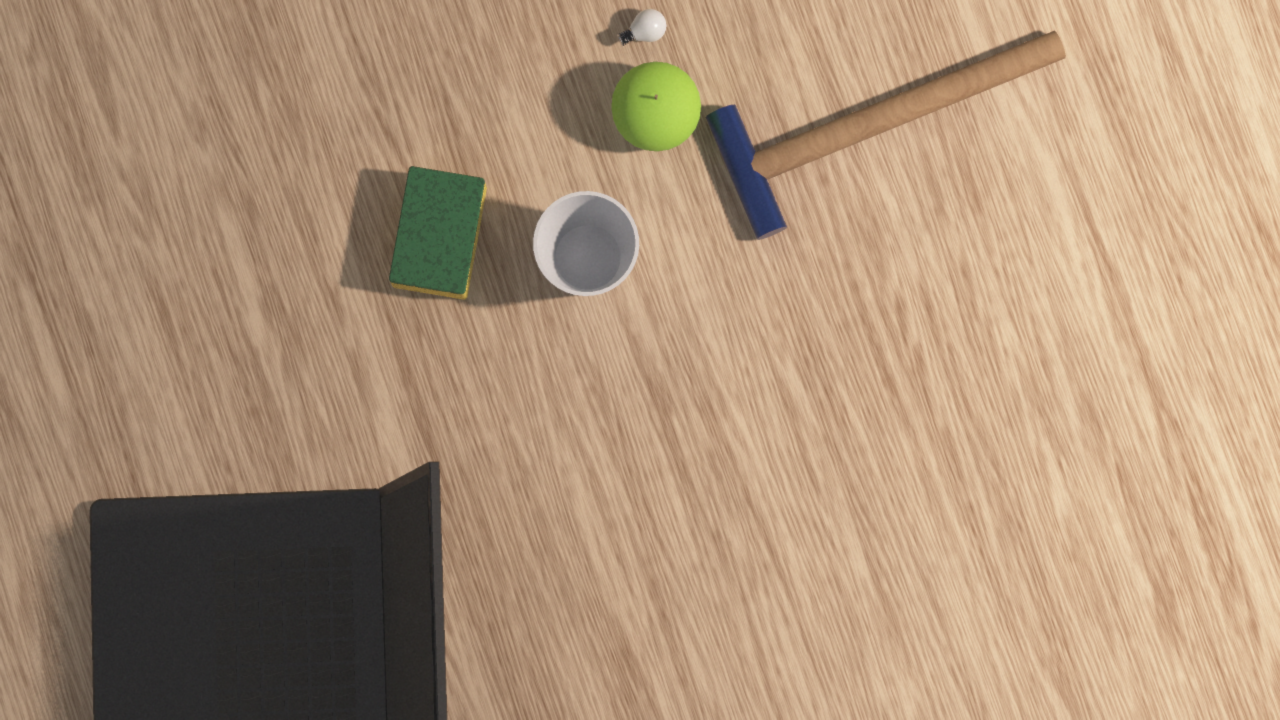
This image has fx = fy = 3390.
distance camera the bulb located at x=644, y=28
I need it in feet. Reply in plain English.
Answer:
Around 9.1 feet.
Is the camera more than 20 feet away from the cup located at x=586, y=243?
Answer:
No.
Depth of the hammer located at x=859, y=125 from the viewer (feet)? Reply in plain English.
Answer:
Estimated at 9.1 feet.
Camera-to-sponge located at x=437, y=232 range (feet)? Reply in plain English.
Answer:
9.0 feet from the camera.
depth from camera for the spot at pixel x=1277, y=634
I need it in feet. Reply in plain English.
Answer:
9.0 feet or so.
Depth estimate for the spot at pixel x=182, y=522, please. I need it in feet. Reply in plain English.
Answer:
9.0 feet.
Find the distance between the spot at pixel x=686, y=614 and the camera. I need it in feet. Reply in plain English.
Answer:
The camera is 9.0 feet from the spot at pixel x=686, y=614.
